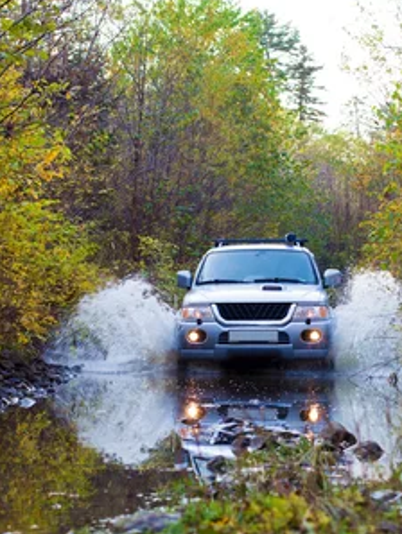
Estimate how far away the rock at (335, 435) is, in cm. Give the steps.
Edges: (318, 436), (356, 436)
Real span ≈ 27.3 cm
Span in pixels = 356 - 318 = 38 px
Focal length ≈ 1230 px
Depth = focal length · real span / span in pixels = 1230 · 27.3 / 38 = 883.7 cm
